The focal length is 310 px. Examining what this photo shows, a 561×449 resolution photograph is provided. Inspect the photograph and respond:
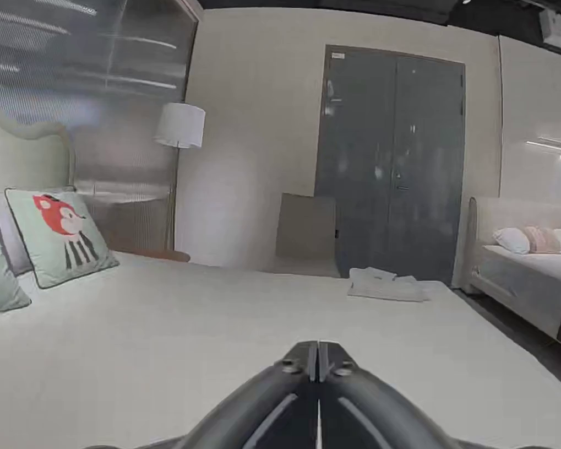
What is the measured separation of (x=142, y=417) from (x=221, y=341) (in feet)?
1.04

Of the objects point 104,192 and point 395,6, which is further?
point 395,6

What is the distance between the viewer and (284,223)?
206.5cm

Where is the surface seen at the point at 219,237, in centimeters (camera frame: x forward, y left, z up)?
(298.6, 58.3, -12.3)

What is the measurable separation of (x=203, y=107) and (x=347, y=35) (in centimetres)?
160.5

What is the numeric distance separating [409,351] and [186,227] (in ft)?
8.67

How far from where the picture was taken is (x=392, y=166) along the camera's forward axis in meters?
2.78

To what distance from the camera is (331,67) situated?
2.75 metres

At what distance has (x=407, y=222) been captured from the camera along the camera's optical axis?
2.82 metres

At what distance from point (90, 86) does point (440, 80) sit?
301.7cm

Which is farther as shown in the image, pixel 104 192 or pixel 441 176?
pixel 441 176

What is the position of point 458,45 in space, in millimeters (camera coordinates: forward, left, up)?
(2538, -1801, 1875)

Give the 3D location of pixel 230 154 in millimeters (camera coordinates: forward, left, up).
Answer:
(2921, 486, 657)

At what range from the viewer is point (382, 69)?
2.68m

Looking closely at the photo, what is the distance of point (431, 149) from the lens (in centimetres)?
271.0

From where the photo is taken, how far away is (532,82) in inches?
95.13

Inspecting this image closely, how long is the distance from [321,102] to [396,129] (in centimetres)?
76.7

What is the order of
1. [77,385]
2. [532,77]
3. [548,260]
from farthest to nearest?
[532,77]
[548,260]
[77,385]

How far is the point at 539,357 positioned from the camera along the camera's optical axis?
1.29 m

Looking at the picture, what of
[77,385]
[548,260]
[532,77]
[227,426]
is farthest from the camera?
[532,77]

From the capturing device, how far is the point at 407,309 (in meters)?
0.97

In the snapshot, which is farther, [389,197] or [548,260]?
[389,197]

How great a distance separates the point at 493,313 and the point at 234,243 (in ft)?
8.01
